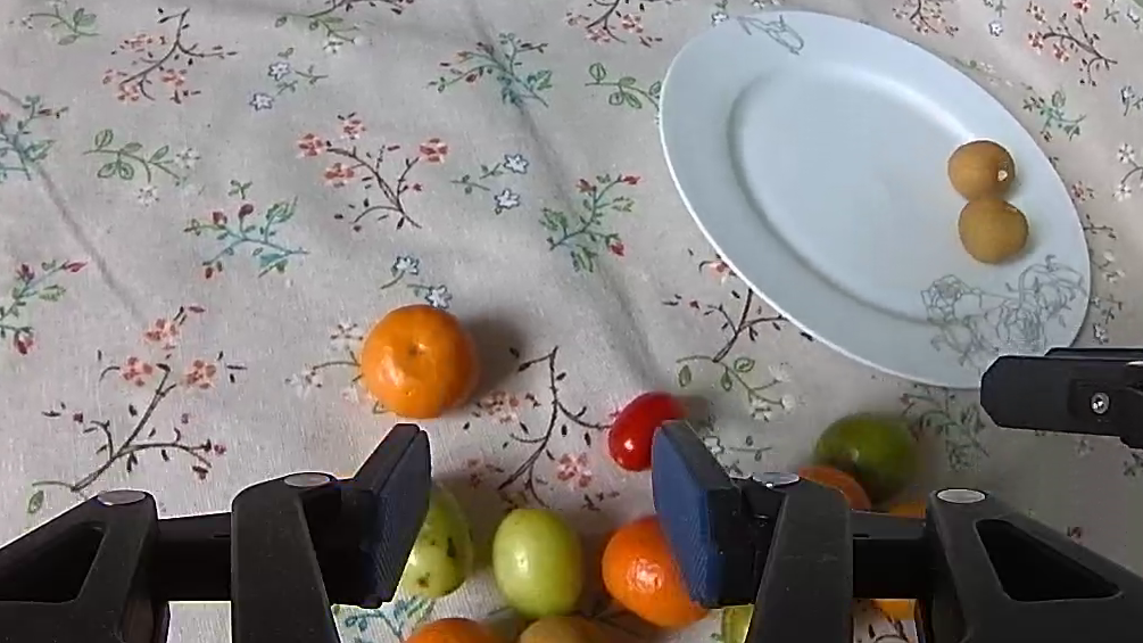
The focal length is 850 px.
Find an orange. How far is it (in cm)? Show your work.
Pixel: (420, 369)
Edges: (379, 322), (460, 403)
Apparent size = sqrt((460 - 379)^2 + (403 - 322)^2) = 115 px
Real size: about 3.3 cm
Depth = focal length * real size / apparent size = 850 * 3.3 / 115 = 24.4 cm
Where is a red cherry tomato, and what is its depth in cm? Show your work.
Pixel: (629, 440)
Edges: (616, 464), (666, 394)
Apparent size = sqrt((666 - 616)^2 + (464 - 394)^2) = 86 px
Real size: about 2.5 cm
Depth = focal length * real size / apparent size = 850 * 2.5 / 86 = 24.7 cm
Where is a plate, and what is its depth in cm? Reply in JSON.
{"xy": [812, 133], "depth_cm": 35.5}
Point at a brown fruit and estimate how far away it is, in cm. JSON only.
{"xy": [995, 230], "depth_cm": 31.5}
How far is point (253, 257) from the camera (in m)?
0.271
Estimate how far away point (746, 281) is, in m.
0.282
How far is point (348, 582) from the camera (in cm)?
10.1
